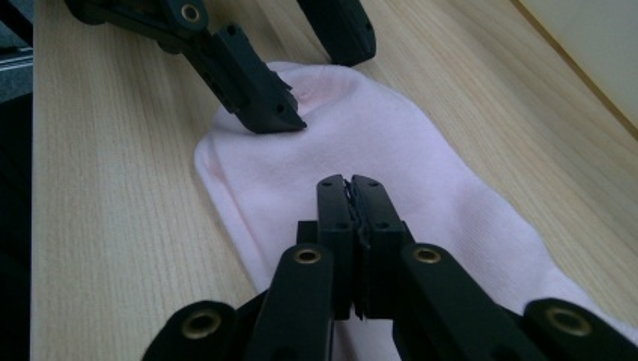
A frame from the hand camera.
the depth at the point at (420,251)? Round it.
It's 6 centimetres away.
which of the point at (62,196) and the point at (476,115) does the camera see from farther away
The point at (476,115), by depth.
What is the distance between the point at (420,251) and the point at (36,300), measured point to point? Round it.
That's roughly 11 centimetres.
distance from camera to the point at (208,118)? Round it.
About 13 centimetres from the camera.
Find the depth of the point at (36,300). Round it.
The camera is 10 centimetres from the point at (36,300).
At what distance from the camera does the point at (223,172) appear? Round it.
It's roughly 11 centimetres from the lens.
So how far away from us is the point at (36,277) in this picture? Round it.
I'd estimate 10 centimetres.
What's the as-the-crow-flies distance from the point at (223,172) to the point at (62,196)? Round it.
Estimated: 6 centimetres.
